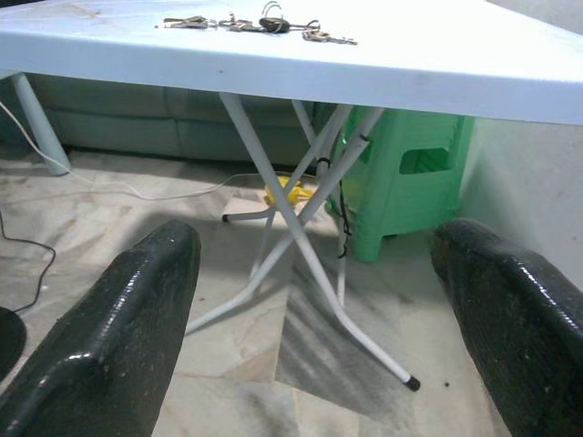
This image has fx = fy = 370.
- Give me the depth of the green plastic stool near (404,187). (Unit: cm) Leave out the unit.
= 106.3
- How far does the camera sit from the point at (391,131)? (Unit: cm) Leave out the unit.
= 95.8
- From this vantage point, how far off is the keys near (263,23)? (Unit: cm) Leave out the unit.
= 43.8
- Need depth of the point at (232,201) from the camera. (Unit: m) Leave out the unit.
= 1.427
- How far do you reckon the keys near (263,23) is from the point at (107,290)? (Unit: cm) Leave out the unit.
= 44.3
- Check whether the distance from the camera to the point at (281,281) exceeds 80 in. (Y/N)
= N.
